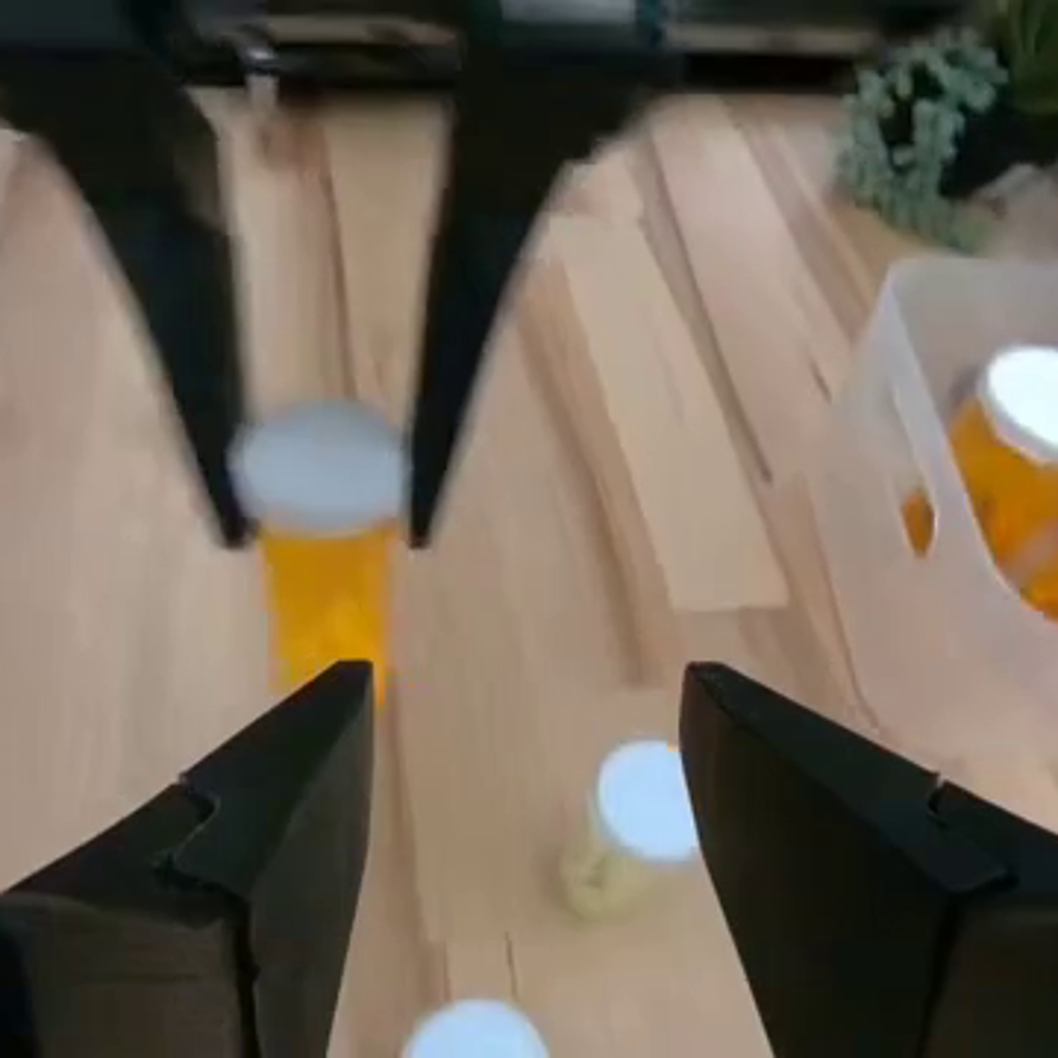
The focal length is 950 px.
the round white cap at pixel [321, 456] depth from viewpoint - 14.3 centimetres
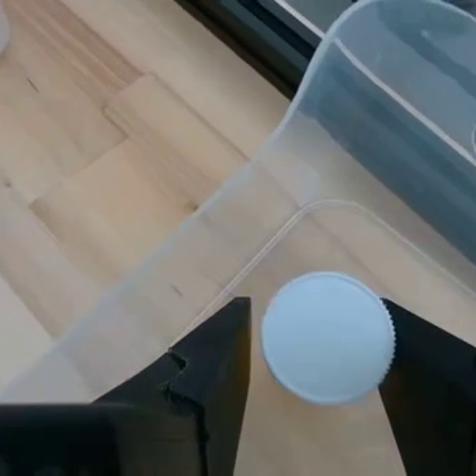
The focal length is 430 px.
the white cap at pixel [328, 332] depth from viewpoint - 7.2 centimetres
